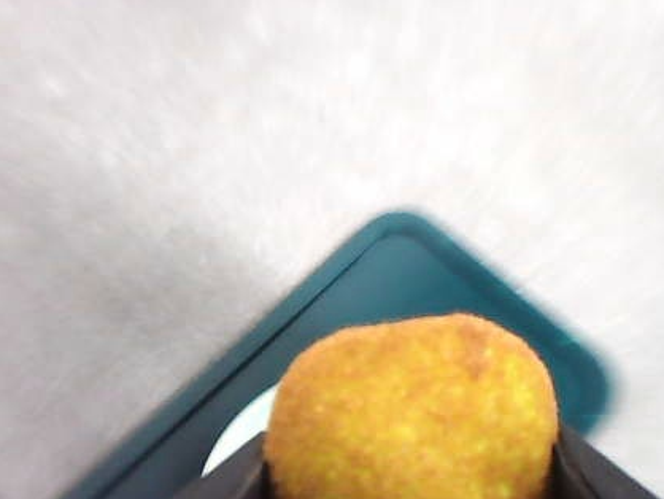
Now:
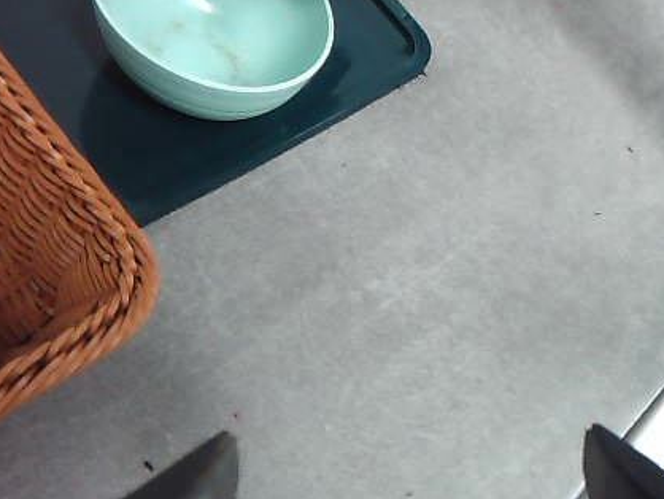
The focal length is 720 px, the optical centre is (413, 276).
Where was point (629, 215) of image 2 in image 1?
out of view
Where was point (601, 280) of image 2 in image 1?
out of view
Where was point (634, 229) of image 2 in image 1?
out of view
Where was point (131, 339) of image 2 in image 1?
out of view
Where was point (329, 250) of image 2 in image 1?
out of view
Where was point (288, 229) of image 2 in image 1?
out of view
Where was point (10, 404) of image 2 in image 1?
out of view
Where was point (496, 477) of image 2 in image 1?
out of view
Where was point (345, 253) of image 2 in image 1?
out of view
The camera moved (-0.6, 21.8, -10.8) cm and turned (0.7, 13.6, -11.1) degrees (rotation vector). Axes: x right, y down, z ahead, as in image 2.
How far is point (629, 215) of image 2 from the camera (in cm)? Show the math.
Match in image 1: out of view, so can't triangulate
Depth by eye: about 50.3 cm
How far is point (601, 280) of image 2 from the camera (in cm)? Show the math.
Match in image 1: out of view, so can't triangulate
Depth by eye: about 46.7 cm
